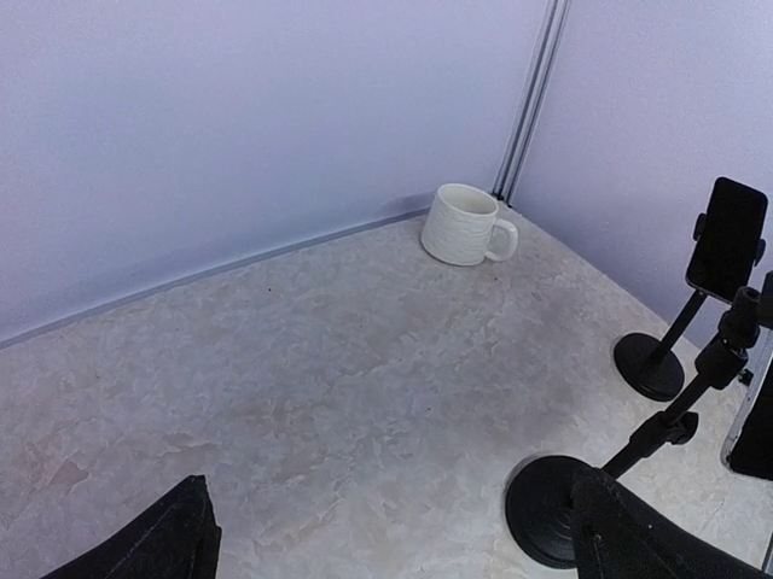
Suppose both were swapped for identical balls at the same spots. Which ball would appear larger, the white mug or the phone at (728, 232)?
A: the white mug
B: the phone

B

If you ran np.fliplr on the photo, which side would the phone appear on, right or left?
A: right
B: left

B

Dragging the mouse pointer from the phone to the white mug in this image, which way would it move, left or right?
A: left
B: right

A

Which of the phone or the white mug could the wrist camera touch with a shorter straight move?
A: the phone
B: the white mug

A

